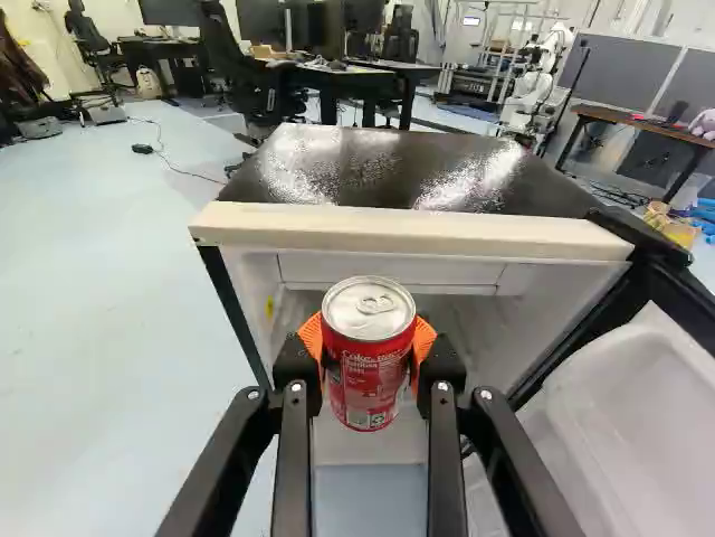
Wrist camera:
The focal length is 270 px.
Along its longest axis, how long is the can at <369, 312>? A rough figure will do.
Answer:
Probably 11 centimeters.
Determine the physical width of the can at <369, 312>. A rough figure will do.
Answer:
Roughly 5 centimeters.
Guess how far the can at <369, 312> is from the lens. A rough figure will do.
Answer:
16 centimeters, roughly.
